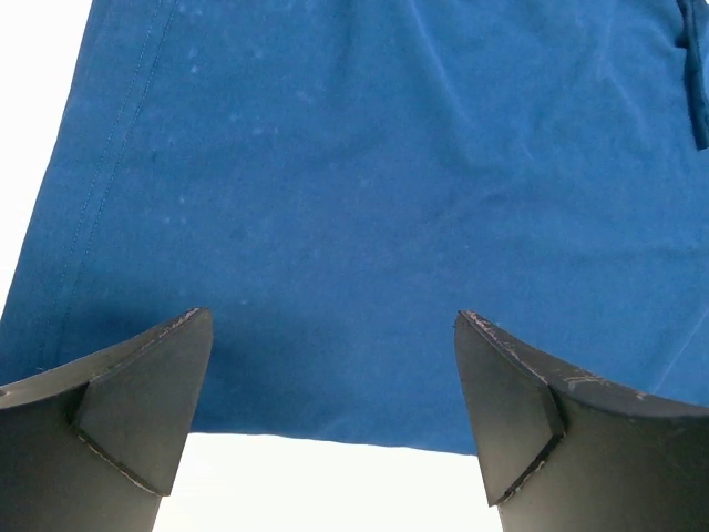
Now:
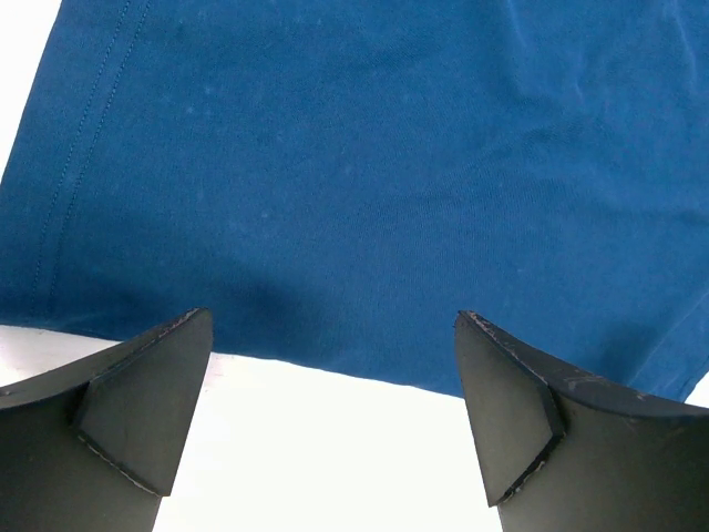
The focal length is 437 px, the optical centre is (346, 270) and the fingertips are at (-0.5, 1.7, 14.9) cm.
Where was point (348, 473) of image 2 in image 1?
out of view
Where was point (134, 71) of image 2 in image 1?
[117, 194]
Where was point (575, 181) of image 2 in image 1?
[540, 234]
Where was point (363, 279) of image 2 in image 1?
[344, 349]
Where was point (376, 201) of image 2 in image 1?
[346, 277]
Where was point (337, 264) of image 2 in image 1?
[316, 337]
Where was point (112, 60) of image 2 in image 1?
[97, 188]
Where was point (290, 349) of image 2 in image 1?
[279, 420]
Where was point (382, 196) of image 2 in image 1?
[352, 272]
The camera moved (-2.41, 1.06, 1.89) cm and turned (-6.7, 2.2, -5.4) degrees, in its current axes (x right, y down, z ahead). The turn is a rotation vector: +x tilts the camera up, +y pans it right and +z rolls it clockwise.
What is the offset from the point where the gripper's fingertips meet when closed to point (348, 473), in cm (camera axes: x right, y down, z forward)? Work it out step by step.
Same point in image 1: out of view, so can't triangulate
Estimated depth ≈ 28.1 cm
Right of the camera = (x - centre x) * depth / focal length = (348 - 346) * 28.1 / 437 = 0.1 cm
Down from the camera = (y - centre y) * depth / focal length = (473 - 270) * 28.1 / 437 = 13.1 cm
Offset = (right, down, depth) - fingertips = (0.1, 13.1, 28.1) - (-0.5, 1.7, 14.9) = (0.6, 11.4, 13.2) cm
Between the fingers? no
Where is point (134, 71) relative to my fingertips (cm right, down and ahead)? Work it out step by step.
Same point in image 1: (117, 194)
Lens distortion: small
Without the rotation = (117, 194) rotated by (6.7, -2.2, 5.4) degrees = (99, 114)
Parallax in y = 114 - 71 = 43 px
Pixels from centre = 114 - 270 = -156 px
Depth = (focal length * move down - pixels from centre * move ahead) / parallax = (437 * 1.06 - (-156) * 1.89) / 43 = (463.22 - (-294.84)) / 43 = 758.06 / 43 = 17.6 cm
Right of the camera = (x - centre x) * depth / focal length = (134 - 346) * 17.6 / 437 = -8.5 cm
Down from the camera = (y - centre y) * depth / focal length = (71 - 270) * 17.6 / 437 = -8.0 cm
Offset = (right, down, depth) - fingertips = (-8.5, -8.0, 17.6) - (-0.5, 1.7, 14.9) = (-8.0, -9.7, 2.7) cm
Between the fingers? no
